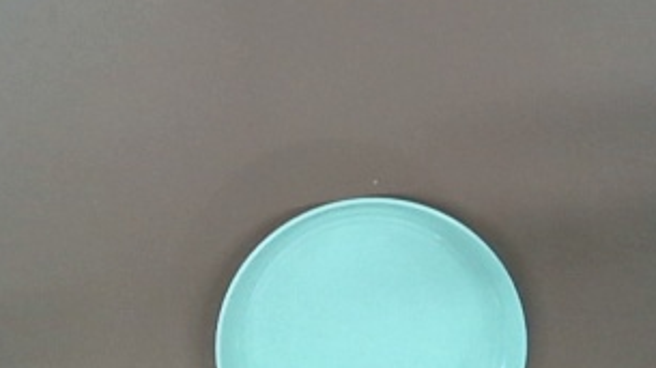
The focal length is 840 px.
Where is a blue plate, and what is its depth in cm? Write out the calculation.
Position in the image: (371, 341)
Edges: (218, 346), (525, 346)
Size in the image = 525 − 218 = 307 px
True size ≈ 19.6 cm
Distance = focal length × true size ÷ size in the image = 840 × 19.6 ÷ 307 = 53.6 cm
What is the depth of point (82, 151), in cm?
53.3
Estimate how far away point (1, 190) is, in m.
0.535
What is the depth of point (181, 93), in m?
0.529
